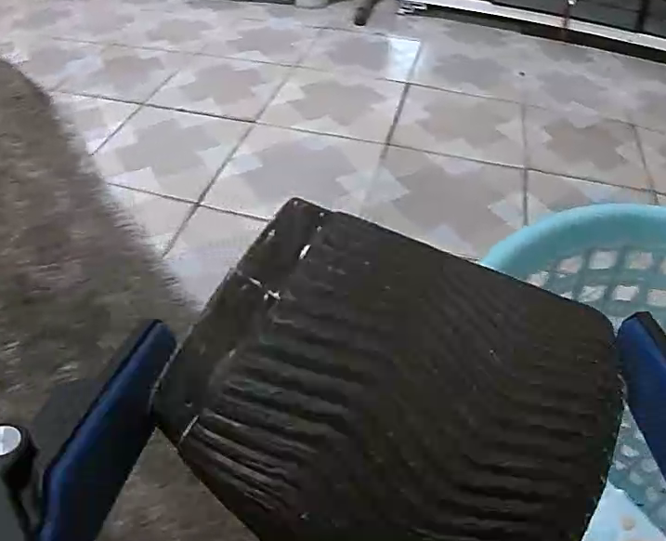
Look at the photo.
### More than 65 centimeters between the camera and the spot at pixel [470, 70]? (yes/no)
Yes.

### The spot at pixel [386, 338] further away than the spot at pixel [590, 227]? (yes/no)
No.

### Assess if the spot at pixel [412, 415] is at a larger distance from the camera than the spot at pixel [79, 316]. (yes/no)
No.

### Which is farther from the spot the photo was taken from, the spot at pixel [214, 138] or the spot at pixel [71, 68]?
The spot at pixel [71, 68].

### Please compute the straight-line distance between the spot at pixel [590, 227] and the spot at pixel [79, 316].
24.1 centimeters.

